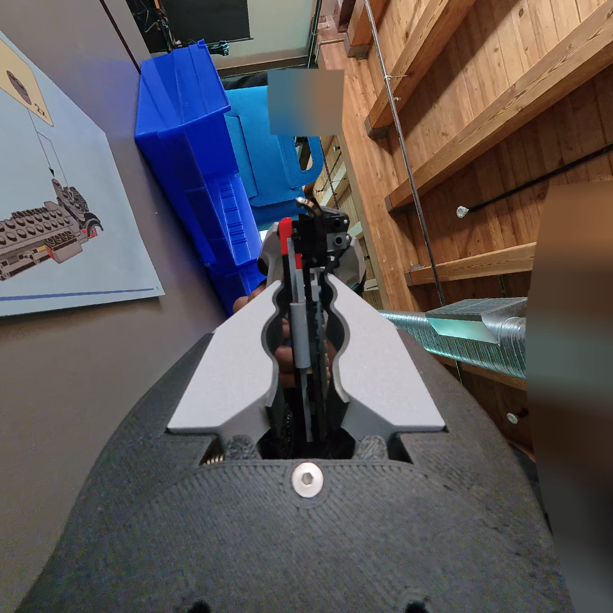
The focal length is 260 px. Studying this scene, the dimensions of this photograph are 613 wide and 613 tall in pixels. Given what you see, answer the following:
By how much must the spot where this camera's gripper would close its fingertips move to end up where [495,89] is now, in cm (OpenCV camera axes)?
(174.4, -198.7, 221.9)

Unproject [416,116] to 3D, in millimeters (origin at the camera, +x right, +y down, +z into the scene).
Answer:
(1449, -2505, 3388)

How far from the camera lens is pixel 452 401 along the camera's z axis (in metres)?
0.070

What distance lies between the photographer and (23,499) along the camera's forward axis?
0.072 metres

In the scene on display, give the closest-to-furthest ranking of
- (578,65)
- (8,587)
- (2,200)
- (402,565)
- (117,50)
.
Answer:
(402,565) < (8,587) < (2,200) < (117,50) < (578,65)

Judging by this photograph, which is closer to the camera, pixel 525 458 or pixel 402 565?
pixel 402 565

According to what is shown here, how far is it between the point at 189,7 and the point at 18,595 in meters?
4.971

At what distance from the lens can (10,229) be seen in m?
0.091

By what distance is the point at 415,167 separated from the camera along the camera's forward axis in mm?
3659

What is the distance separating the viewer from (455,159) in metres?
2.631

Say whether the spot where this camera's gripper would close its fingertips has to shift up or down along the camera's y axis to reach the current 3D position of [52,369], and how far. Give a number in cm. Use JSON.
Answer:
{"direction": "down", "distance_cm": 3.9}

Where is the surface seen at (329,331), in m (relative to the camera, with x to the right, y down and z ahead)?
(0.010, 0.011, 0.108)

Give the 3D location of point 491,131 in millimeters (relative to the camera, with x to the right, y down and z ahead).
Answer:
(1584, -1505, 2206)

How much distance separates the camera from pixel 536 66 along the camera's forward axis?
5.866ft

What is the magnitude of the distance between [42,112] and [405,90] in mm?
4316

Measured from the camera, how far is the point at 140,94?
324 mm

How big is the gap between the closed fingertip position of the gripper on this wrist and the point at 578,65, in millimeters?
2656

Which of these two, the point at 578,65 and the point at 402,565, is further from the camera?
the point at 578,65

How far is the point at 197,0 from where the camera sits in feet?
10.089

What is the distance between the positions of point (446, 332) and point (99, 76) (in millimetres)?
2717

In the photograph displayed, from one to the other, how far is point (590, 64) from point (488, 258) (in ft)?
4.713

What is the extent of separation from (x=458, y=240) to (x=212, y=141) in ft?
11.583

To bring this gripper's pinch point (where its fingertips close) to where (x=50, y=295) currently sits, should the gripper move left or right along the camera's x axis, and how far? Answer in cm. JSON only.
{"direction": "left", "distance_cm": 10.0}

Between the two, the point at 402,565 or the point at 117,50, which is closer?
the point at 402,565

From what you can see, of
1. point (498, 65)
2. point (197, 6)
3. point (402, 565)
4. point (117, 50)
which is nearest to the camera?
point (402, 565)

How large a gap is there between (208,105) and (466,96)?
3.558 meters

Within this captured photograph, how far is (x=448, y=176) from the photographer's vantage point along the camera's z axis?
10.204 feet
